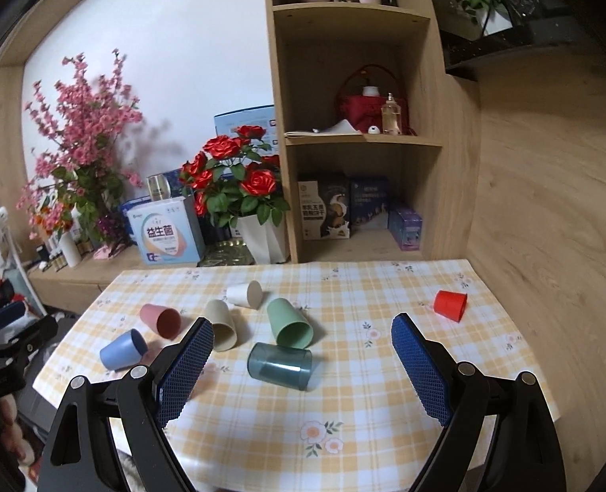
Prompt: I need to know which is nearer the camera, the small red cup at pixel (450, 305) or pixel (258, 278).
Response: small red cup at pixel (450, 305)

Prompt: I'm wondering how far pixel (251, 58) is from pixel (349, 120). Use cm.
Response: 48.2

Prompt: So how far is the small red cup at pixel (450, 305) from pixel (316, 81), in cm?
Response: 83.1

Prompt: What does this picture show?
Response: Several coloured cups lie on their sides on a table with a checked, flowered cloth, with two black gripper arms in front.

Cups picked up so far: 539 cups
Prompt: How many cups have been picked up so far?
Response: So far, 539 cups have been picked up.

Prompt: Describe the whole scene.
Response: A table with a yellow and white checked cloth holds several tipped-over cups, with black gripper arms with blue pads reaching in from the front. Behind it are pink and red flowers, some boxes and a wooden shelf unit holding a red bag, a small bottle and more boxes. A wood-grain panel stands on the right.

